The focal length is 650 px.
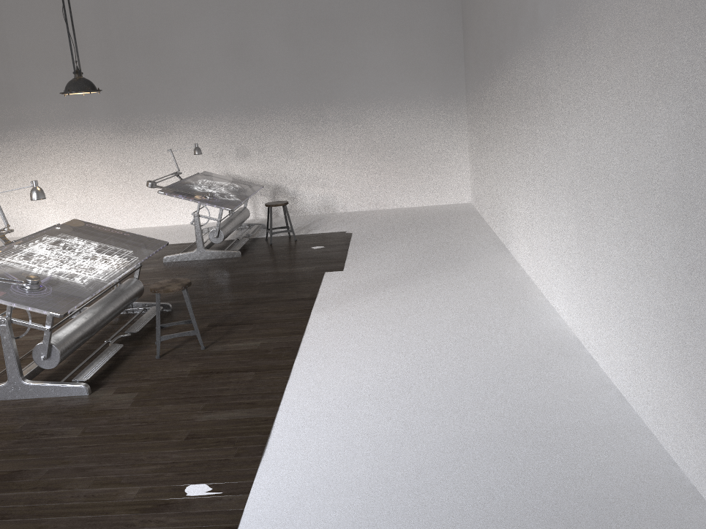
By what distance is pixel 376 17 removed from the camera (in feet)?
31.7

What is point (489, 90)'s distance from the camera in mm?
7587

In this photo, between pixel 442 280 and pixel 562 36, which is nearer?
pixel 562 36

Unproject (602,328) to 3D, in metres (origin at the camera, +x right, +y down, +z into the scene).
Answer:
(1.55, 0.40, 4.04)

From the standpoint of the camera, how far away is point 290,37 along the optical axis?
981 centimetres

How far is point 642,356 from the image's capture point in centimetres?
340

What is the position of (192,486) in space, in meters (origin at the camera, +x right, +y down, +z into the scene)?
(-0.79, 1.10, 3.26)

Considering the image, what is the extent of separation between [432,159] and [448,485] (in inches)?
301

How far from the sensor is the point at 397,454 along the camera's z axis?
3.38 meters

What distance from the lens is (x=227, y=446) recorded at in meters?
3.61

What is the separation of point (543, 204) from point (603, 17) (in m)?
2.02

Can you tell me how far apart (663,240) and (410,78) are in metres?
7.44

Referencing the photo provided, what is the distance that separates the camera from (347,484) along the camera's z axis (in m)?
3.16

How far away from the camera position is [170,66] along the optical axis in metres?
10.0

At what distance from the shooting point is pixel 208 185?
341 inches

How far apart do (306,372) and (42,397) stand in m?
1.78

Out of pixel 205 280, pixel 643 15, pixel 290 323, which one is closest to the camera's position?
pixel 643 15

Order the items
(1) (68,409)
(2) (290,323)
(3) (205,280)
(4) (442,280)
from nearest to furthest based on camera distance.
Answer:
(1) (68,409) < (2) (290,323) < (4) (442,280) < (3) (205,280)

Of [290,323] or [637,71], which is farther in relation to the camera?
[290,323]

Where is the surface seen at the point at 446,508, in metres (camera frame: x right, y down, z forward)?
(0.41, 1.08, 2.92)

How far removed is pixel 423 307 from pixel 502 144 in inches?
97.1

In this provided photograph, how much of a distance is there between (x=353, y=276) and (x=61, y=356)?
3.03 m

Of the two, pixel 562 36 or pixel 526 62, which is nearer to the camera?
pixel 562 36
